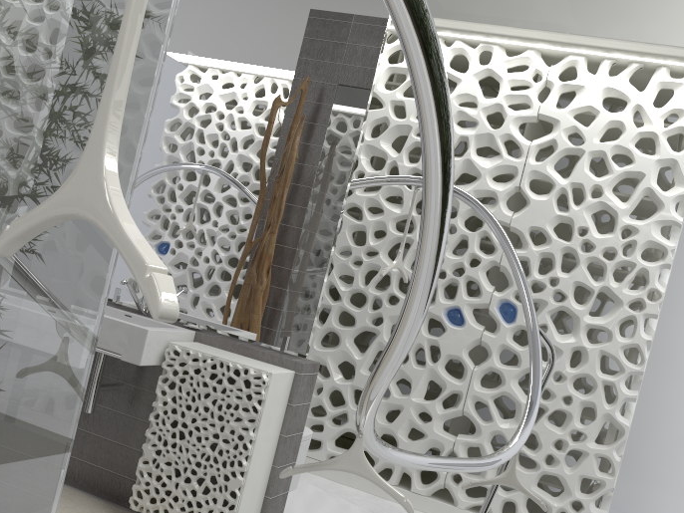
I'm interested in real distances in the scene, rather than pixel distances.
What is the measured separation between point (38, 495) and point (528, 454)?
13.2 feet

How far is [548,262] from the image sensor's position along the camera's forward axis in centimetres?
642

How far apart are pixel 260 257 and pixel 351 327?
2319mm

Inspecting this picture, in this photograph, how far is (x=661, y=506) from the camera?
24.4ft

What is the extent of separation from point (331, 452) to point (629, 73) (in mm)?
3135

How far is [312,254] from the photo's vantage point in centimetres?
381

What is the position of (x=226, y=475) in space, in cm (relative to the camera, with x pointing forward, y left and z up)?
(371, 49, -93)

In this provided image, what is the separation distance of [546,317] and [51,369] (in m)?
4.11

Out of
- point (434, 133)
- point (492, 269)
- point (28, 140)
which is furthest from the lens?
point (492, 269)

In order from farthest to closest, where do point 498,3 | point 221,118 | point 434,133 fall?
point 498,3 > point 221,118 > point 434,133

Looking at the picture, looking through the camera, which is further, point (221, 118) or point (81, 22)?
point (221, 118)

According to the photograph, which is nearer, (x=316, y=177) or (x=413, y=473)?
(x=316, y=177)

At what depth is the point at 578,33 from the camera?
5385mm

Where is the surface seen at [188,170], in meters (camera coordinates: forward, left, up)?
(4.05, 0.70, 0.39)

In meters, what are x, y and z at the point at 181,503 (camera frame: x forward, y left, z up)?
(3.47, 0.64, -0.99)

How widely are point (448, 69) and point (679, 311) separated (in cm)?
310

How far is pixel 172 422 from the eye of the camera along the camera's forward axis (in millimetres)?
3733

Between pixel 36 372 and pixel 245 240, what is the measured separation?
1.95 m

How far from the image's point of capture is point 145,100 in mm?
2205

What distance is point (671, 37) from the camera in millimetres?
5213

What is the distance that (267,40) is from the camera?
399cm

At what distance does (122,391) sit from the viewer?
3.91 meters
